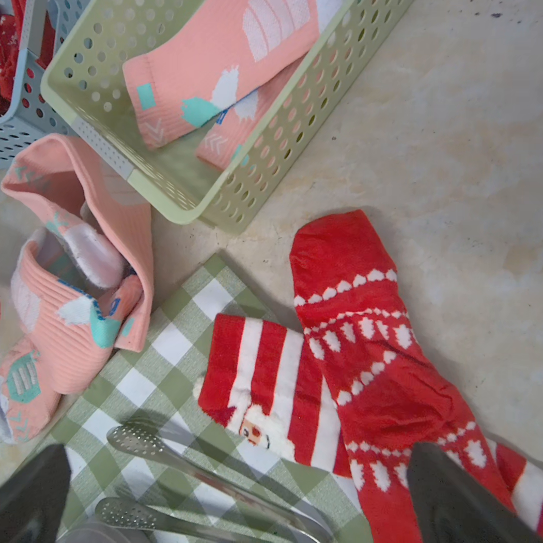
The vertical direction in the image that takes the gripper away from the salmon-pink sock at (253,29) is down.
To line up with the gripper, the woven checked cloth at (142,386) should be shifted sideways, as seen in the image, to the right.
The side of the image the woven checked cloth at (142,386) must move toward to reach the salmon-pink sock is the right.
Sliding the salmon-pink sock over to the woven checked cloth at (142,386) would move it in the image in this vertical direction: down.
